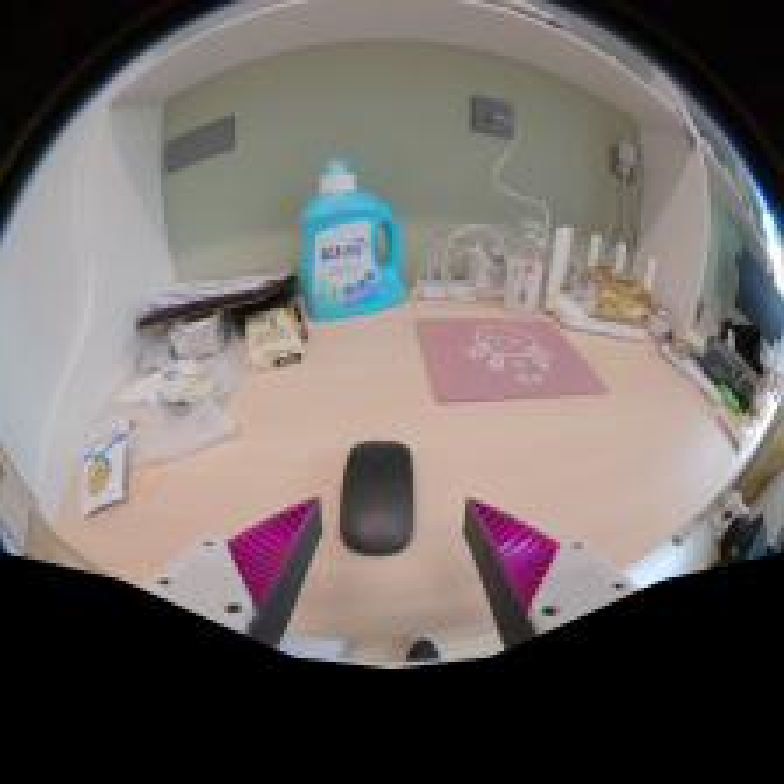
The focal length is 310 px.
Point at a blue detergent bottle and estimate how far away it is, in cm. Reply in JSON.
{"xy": [344, 246], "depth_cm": 44.1}
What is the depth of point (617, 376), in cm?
38.5
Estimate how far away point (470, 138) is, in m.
0.42
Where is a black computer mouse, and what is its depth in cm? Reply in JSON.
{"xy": [376, 495], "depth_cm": 22.5}
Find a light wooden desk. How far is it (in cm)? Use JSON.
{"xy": [526, 456], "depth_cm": 28.1}
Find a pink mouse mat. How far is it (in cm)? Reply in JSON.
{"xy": [512, 358], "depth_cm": 41.4}
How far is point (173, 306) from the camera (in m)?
0.40
